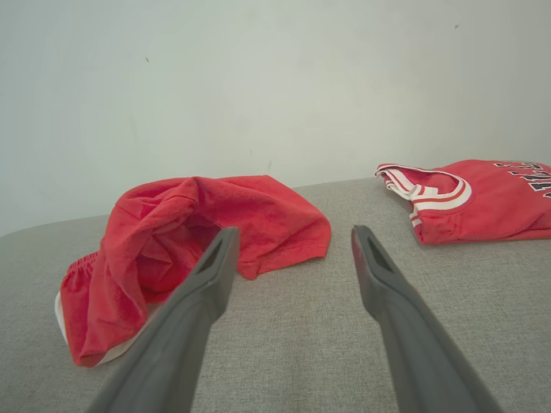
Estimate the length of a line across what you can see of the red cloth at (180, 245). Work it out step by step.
Real size: about 23.0 cm
Opposite edges: (61, 301), (293, 192)
Size in the image = sqrt((293 - 61)^2 + (301 - 192)^2) = 256 px
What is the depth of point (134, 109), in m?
0.585
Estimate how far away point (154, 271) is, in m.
0.224
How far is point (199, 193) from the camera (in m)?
0.231
